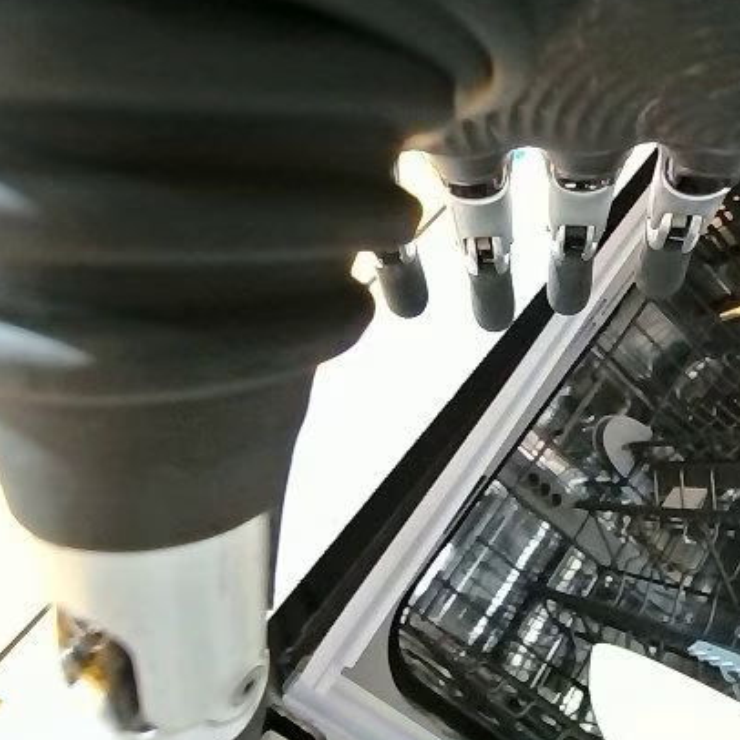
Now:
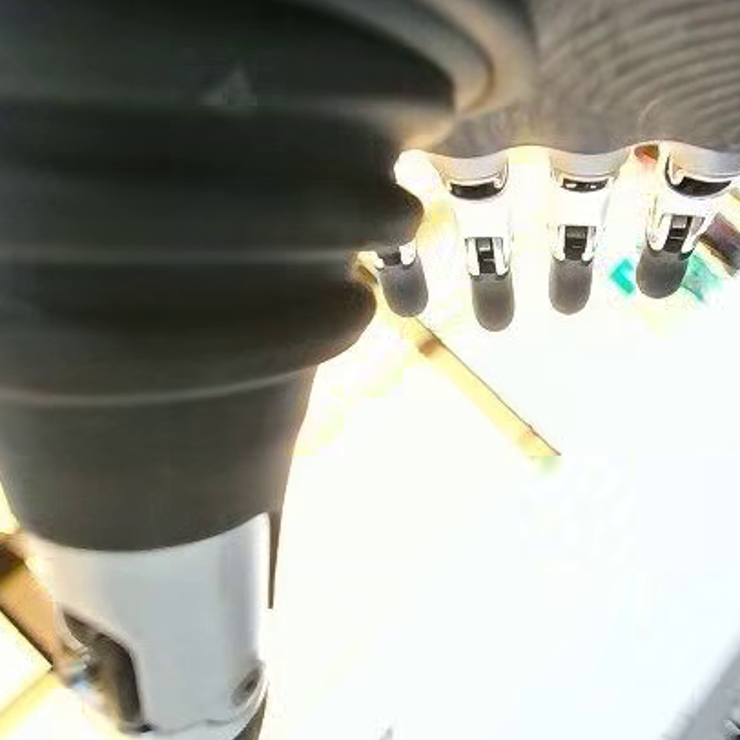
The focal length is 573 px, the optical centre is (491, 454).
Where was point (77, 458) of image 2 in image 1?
on the gripper
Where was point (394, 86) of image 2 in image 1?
on the gripper
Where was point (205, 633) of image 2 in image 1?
on the gripper
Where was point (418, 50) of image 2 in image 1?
on the gripper
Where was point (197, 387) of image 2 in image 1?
on the gripper
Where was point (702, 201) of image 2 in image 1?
on the gripper
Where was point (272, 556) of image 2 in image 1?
on the gripper
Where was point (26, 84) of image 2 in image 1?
on the gripper
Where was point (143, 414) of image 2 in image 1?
on the gripper
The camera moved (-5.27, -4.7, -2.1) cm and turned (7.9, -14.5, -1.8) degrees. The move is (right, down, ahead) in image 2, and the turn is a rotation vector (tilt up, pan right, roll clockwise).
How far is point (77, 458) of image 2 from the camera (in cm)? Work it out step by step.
Match in image 1: it moves with the camera, so can't triangulate
Depth ≈ 5.3 cm
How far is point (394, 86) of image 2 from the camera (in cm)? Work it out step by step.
Match in image 1: it moves with the camera, so can't triangulate
Depth ≈ 5.0 cm
